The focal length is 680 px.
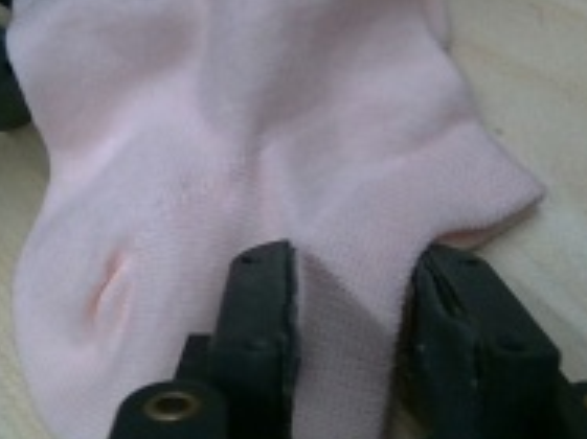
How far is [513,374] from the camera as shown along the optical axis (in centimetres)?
7.0

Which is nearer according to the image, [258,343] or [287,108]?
[258,343]

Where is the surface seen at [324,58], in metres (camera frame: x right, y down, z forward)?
(0.004, -0.023, 0.098)

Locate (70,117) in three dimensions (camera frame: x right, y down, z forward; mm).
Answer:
(-36, -16, 111)

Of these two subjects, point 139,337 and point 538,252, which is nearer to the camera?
point 139,337

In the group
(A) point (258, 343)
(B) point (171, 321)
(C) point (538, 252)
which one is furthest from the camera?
(C) point (538, 252)

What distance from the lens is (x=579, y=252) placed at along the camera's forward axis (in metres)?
0.114

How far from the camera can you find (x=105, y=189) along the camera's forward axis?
0.102 m

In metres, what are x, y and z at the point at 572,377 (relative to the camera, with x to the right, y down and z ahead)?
(0.044, 0.025, 0.106)

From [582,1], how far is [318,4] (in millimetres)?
65

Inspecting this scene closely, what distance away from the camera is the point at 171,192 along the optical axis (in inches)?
3.76

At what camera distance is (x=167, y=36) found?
0.340ft

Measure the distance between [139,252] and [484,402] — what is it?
0.164ft

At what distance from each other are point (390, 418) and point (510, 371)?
1.37 inches

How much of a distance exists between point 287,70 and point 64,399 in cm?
5.7

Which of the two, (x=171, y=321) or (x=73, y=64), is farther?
(x=73, y=64)

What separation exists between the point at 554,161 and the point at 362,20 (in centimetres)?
4.6

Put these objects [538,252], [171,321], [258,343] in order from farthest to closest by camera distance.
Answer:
[538,252]
[171,321]
[258,343]

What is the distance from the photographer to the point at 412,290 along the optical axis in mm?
91

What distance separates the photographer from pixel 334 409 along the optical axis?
3.51 inches

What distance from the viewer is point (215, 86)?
3.83 inches

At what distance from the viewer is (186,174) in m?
0.096

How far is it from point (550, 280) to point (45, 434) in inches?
3.57
